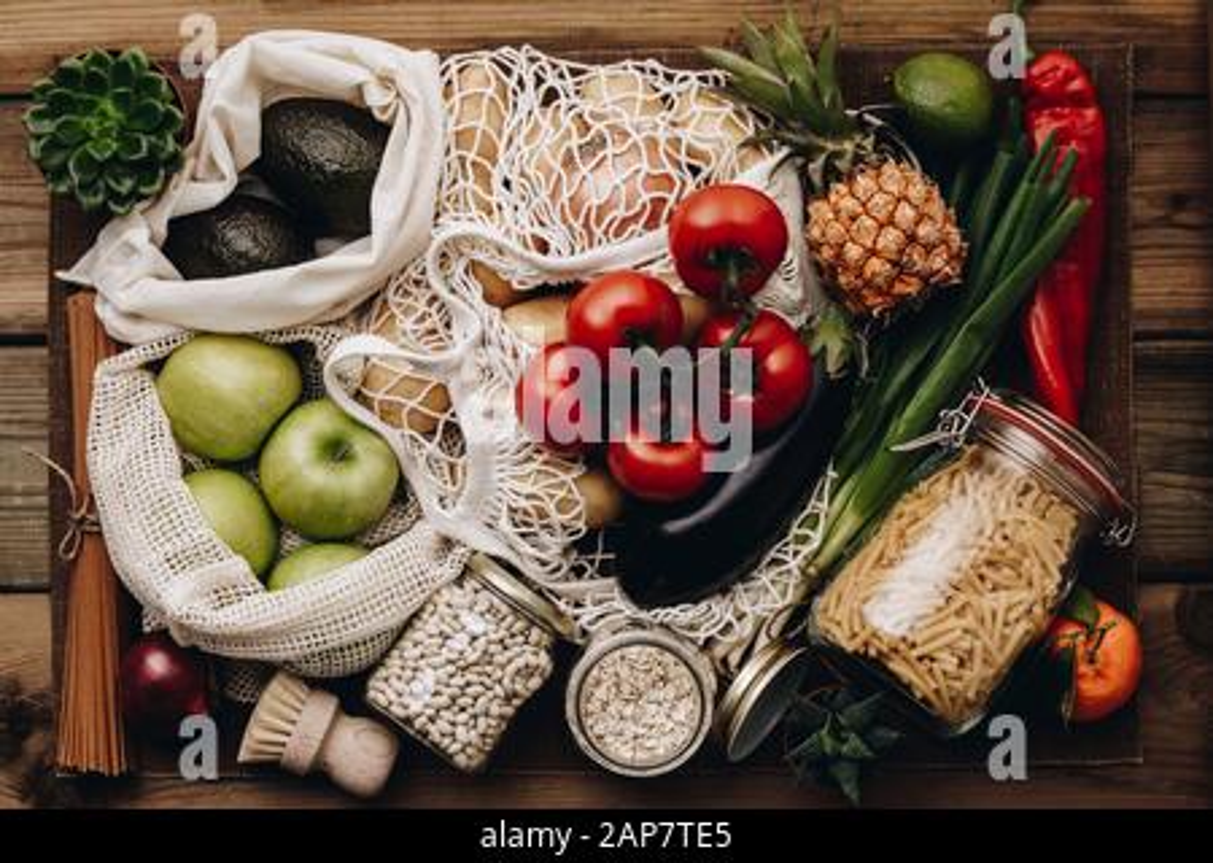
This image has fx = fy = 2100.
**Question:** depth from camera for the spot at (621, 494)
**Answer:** ~1.121 meters.

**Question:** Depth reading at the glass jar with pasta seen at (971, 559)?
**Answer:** ~1.078 meters.

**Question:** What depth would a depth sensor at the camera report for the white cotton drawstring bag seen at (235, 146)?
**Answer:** ~1.120 meters.

